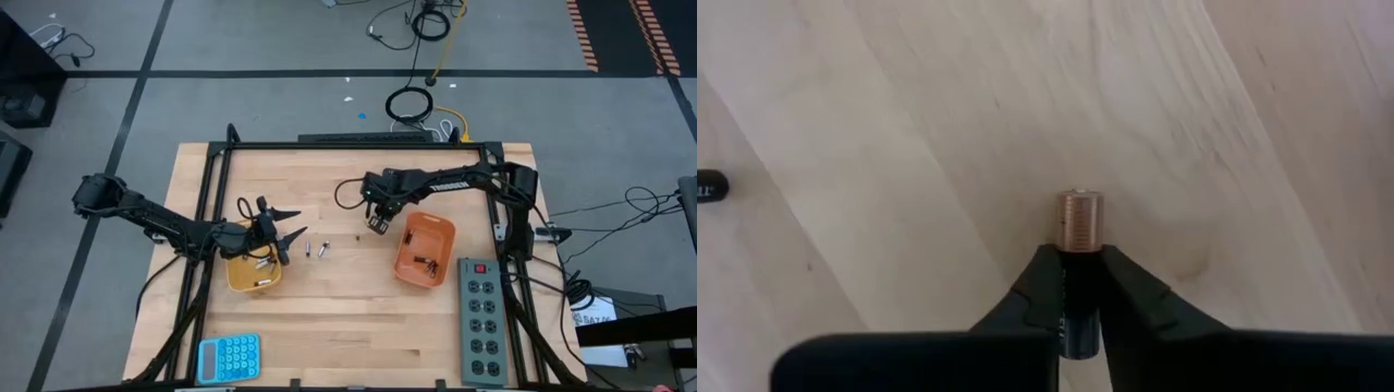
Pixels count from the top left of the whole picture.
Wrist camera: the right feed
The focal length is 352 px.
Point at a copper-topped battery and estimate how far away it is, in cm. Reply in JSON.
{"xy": [1079, 222], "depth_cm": 9.4}
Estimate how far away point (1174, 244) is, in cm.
10.0
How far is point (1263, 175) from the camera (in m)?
0.10
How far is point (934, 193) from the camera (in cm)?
9.8
